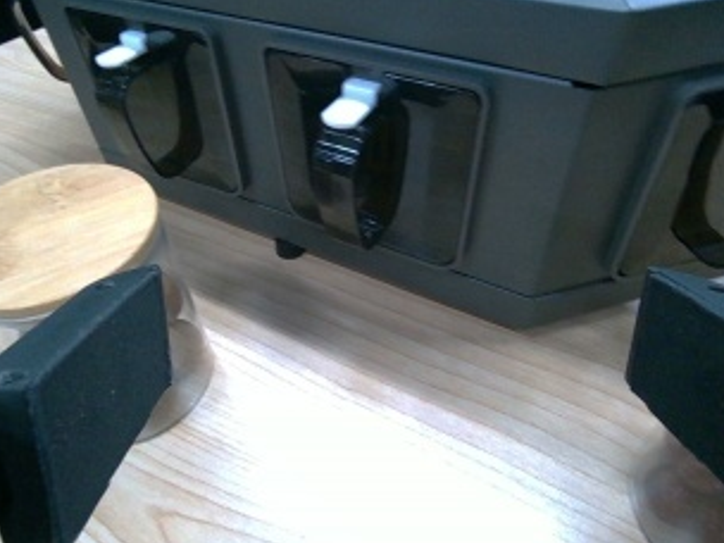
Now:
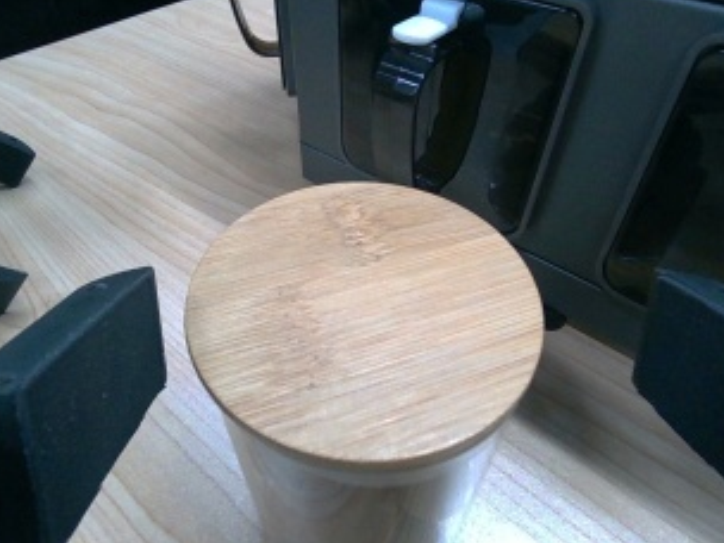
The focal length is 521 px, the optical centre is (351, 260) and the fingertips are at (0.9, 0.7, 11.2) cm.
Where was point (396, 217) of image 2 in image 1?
[83, 183]
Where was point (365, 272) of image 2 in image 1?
[53, 216]
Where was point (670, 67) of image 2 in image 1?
[256, 66]
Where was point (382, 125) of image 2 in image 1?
[112, 126]
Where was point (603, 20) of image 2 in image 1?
[222, 38]
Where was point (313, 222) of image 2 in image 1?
[27, 193]
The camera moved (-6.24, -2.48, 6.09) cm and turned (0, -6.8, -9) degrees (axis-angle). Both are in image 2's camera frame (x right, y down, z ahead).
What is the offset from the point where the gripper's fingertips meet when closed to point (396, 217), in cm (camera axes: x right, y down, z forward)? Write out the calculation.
Same point in image 1: (83, 183)
Lens distortion: small
Corrected for the turn = (83, 183) rotated by (0, 6.8, 9) degrees = (171, 153)
Parallax in x = 171 - 396 = -225 px
Pixels from centre = 171 - 351 = -180 px
Depth = (focal length * move right - pixels from centre * move ahead) / parallax = (521 * (-6.24) - (-180) * 6.09) / (-225) = (-3251.04 - (-1096.2)) / (-225) = -2154.84 / (-225) = 9.6 cm
Right of the camera = (x - centre x) * depth / focal length = (396 - 351) * 9.6 / 521 = 0.8 cm
Down from the camera = (y - centre y) * depth / focal length = (217 - 260) * 9.6 / 521 = -0.8 cm
Offset = (right, down, depth) - fingertips = (0.8, -0.8, 9.6) - (0.9, 0.7, 11.2) = (-0.1, -1.5, -1.6) cm
Between the fingers? no
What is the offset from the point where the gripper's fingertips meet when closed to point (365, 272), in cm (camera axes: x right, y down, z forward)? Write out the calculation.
Same point in image 1: (53, 216)
Lens distortion: small
Corrected for the turn = (53, 216) rotated by (0, 6.8, 9) degrees = (140, 180)
Parallax in x = 140 - 365 = -225 px
Pixels from centre = 140 - 351 = -211 px
Depth = (focal length * move right - pixels from centre * move ahead) / parallax = (521 * (-6.24) - (-211) * 6.09) / (-225) = (-3251.04 - (-1284.99)) / (-225) = -1966.05 / (-225) = 8.7 cm
Right of the camera = (x - centre x) * depth / focal length = (365 - 351) * 8.7 / 521 = 0.2 cm
Down from the camera = (y - centre y) * depth / focal length = (272 - 260) * 8.7 / 521 = 0.2 cm
Offset = (right, down, depth) - fingertips = (0.2, 0.2, 8.7) - (0.9, 0.7, 11.2) = (-0.7, -0.5, -2.5) cm
Between the fingers? maybe
